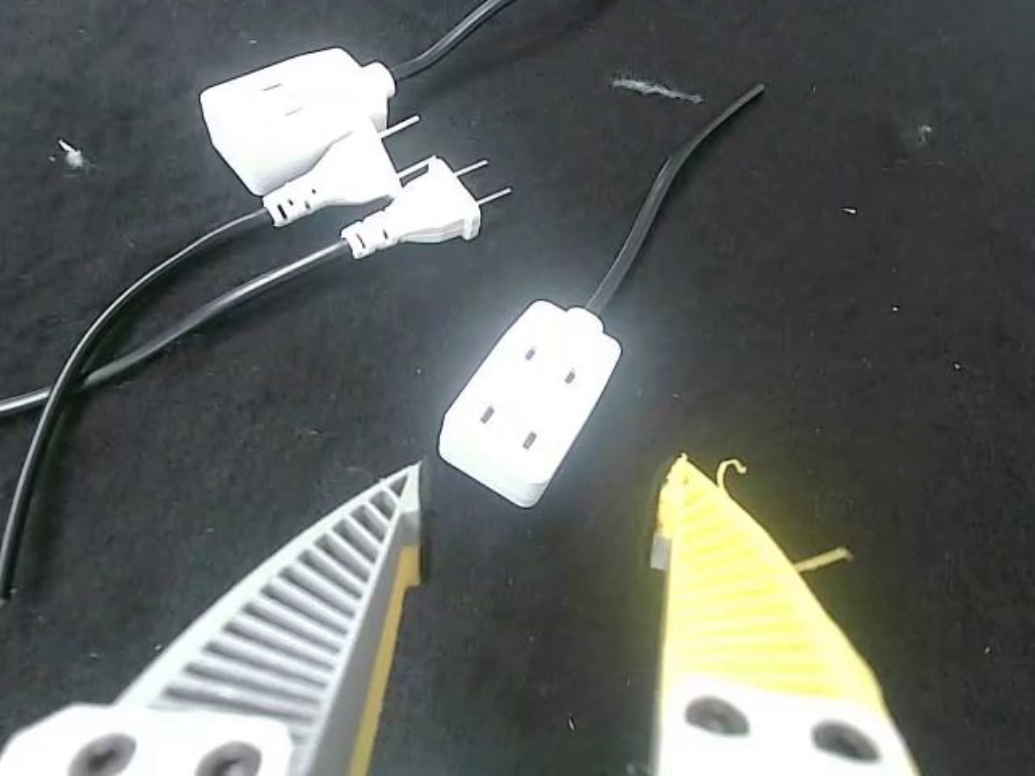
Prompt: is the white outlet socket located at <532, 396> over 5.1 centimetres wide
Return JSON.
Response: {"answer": false}

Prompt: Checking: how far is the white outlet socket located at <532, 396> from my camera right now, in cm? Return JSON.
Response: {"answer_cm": 18.0}

